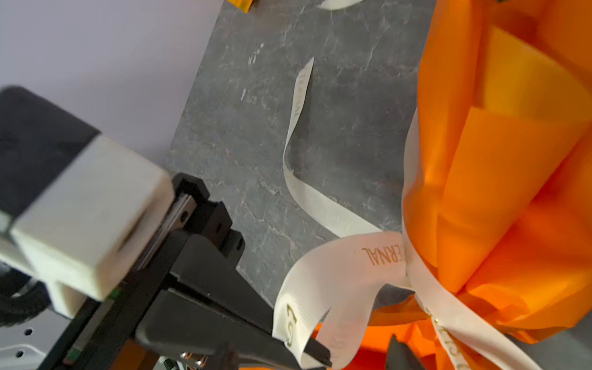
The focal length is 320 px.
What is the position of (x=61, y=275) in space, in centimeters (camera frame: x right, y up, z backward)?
(-5.7, -2.0, -8.1)

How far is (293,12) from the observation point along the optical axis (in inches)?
16.13

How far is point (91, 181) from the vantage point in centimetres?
8.1

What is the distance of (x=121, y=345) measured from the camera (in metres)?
0.13

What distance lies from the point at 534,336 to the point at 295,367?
0.14 m

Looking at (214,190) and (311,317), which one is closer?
(311,317)

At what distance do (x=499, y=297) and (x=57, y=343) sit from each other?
0.659 ft

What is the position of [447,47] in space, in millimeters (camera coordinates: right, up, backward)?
(78, 66, -159)

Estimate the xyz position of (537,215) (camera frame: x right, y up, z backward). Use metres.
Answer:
(0.117, -0.014, -0.148)

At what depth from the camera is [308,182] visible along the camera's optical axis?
1.154ft

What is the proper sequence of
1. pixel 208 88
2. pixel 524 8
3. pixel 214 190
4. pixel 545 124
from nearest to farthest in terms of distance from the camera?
pixel 545 124
pixel 524 8
pixel 214 190
pixel 208 88

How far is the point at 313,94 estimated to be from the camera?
365 mm

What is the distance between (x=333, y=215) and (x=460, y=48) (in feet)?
0.64

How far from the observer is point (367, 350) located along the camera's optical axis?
0.717ft

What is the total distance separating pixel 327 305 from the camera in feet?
0.42

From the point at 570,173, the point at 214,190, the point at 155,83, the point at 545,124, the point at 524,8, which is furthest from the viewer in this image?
the point at 155,83

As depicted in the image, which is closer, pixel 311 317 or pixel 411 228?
pixel 311 317

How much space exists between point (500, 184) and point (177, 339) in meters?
0.15

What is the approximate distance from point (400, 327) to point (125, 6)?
0.58 meters

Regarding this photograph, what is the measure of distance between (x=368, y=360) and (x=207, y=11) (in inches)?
22.51

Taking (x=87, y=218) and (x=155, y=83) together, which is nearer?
(x=87, y=218)

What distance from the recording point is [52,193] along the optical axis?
0.08 m

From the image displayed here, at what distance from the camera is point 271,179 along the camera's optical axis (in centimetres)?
39.8
